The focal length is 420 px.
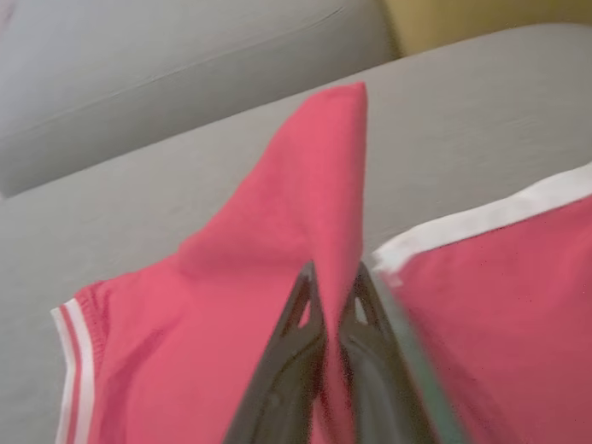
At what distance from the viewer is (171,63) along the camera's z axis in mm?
510

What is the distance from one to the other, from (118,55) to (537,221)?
512 mm

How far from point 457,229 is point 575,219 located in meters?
0.057

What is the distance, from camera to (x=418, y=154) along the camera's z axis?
0.280 m

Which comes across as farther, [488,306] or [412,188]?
[412,188]

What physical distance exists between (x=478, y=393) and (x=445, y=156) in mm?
162

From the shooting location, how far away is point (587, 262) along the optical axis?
17.7 centimetres

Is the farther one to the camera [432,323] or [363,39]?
[363,39]

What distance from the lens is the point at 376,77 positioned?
14.10 inches

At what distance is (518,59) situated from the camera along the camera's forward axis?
326 millimetres

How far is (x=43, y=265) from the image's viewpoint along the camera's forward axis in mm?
318

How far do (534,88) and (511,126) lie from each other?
50 millimetres

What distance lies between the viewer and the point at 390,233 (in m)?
0.248

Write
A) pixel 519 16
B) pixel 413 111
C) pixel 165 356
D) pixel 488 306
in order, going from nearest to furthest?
pixel 488 306 < pixel 165 356 < pixel 413 111 < pixel 519 16

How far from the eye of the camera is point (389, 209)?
0.851ft

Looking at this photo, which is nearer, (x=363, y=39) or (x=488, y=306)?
(x=488, y=306)

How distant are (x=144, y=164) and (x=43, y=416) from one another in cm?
19.8

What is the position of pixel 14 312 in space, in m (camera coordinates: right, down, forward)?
(-0.193, 0.062, 0.298)

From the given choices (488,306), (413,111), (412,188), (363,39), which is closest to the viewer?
(488,306)

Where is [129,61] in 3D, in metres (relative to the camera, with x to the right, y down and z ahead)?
(-0.197, -0.191, 0.523)

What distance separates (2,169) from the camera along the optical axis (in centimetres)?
56.2

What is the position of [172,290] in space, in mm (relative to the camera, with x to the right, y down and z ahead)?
(-70, 39, 244)

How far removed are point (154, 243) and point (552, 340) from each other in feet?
0.806
